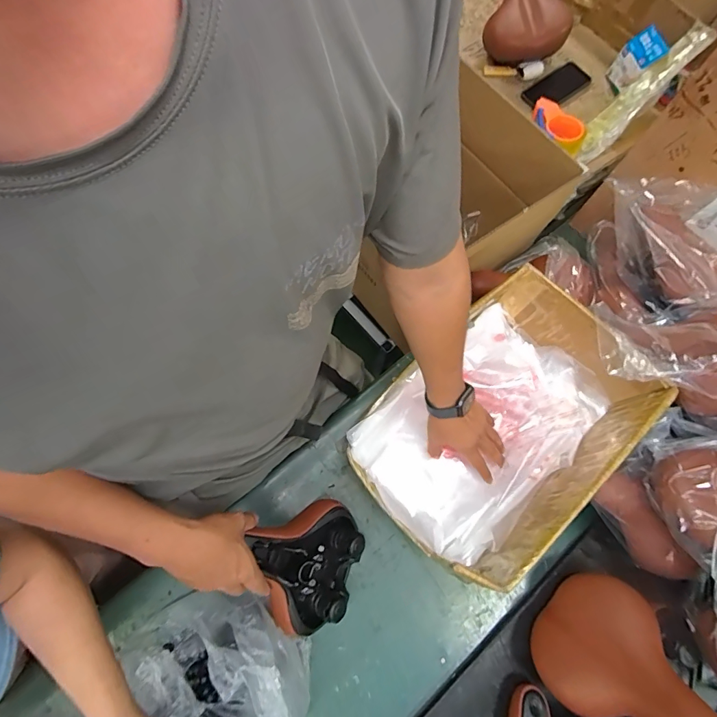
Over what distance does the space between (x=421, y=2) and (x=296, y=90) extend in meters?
0.089

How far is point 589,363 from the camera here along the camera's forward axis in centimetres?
69.9

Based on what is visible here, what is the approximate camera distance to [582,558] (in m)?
0.714

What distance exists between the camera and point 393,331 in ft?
3.868

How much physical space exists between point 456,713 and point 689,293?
76.6 centimetres

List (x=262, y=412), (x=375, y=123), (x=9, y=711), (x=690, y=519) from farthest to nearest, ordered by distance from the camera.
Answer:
(x=9, y=711), (x=690, y=519), (x=262, y=412), (x=375, y=123)

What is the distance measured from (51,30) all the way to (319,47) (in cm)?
10.7

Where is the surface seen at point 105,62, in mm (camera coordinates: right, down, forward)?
(-87, -102, 140)

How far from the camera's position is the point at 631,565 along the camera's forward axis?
691mm

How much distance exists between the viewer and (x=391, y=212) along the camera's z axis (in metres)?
0.355

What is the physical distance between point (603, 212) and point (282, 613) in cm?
93.8

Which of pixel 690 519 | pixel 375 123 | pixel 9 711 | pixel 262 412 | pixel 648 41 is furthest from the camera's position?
pixel 648 41

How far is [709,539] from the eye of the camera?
0.551 m

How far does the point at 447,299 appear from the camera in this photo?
45.2 centimetres

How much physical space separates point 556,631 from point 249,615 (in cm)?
46.2

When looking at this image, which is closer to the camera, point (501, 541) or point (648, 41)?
point (501, 541)

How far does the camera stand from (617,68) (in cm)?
93.0

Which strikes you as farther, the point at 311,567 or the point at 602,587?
the point at 602,587

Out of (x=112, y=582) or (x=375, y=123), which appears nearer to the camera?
(x=375, y=123)

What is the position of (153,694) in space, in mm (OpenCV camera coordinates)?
(-296, 486, 587)

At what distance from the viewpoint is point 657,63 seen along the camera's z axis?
0.868 metres

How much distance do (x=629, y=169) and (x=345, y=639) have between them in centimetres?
97.8

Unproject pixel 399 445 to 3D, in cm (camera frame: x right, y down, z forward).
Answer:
(7.3, 15.6, 73.0)
